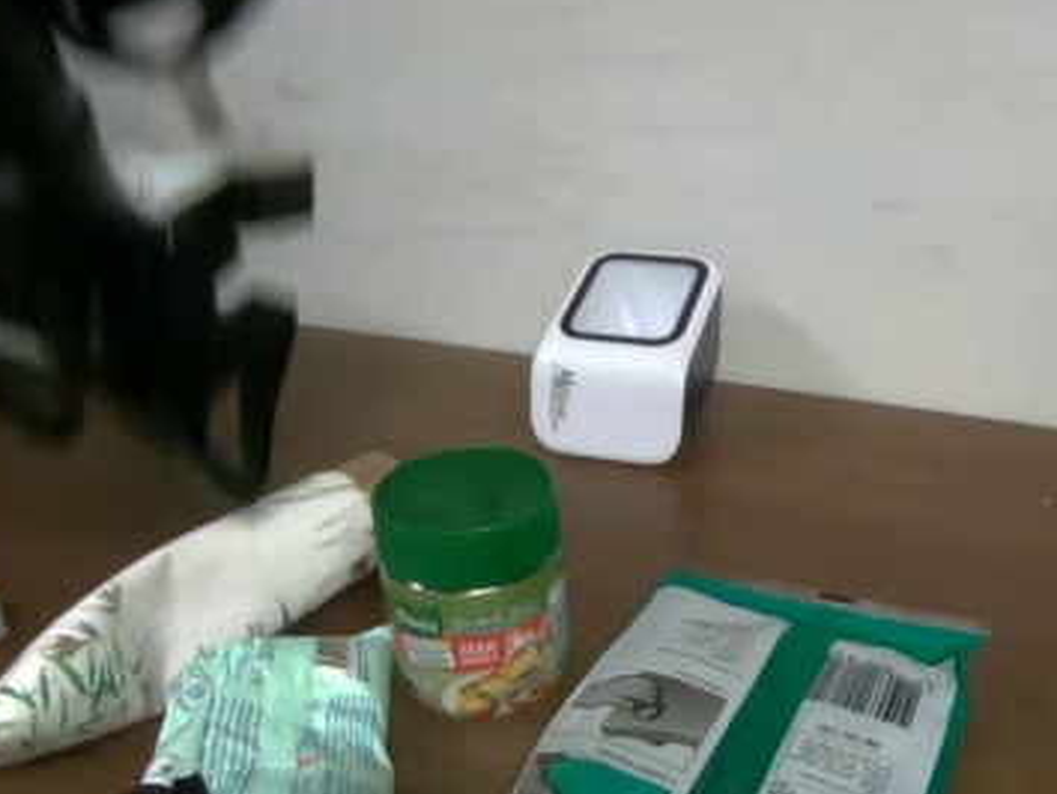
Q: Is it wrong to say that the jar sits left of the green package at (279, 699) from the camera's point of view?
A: yes
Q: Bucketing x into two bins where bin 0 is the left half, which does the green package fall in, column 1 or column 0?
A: column 0
